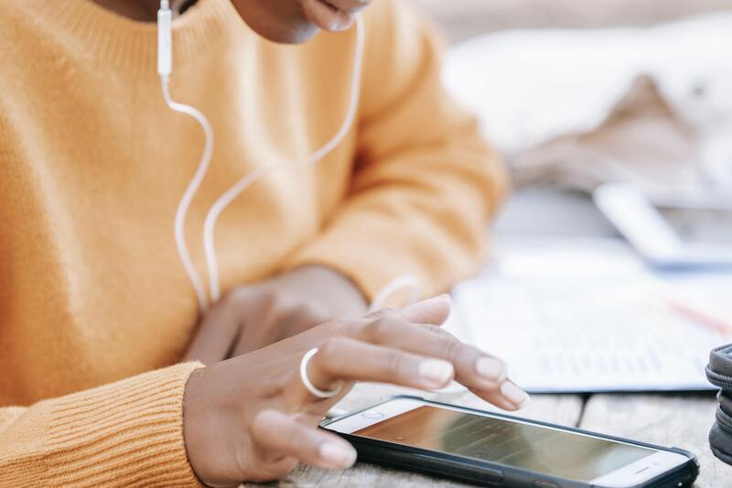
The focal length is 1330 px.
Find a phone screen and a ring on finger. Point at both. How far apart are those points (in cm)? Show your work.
Phone screen: pixel (507, 441), depth ≈ 54.4 cm
Ring on finger: pixel (310, 384), depth ≈ 51.9 cm
Gap across the image ≈ 8.3 cm
Depth gap = 54.4 - 51.9 = 2.5 cm
Straight-line distance = sqrt(gap across the image^2 + depth gap^2) = sqrt(8.3^2 + 2.5^2) = 8.7 cm
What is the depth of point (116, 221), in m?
0.733
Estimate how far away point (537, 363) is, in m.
0.680
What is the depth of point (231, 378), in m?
0.548
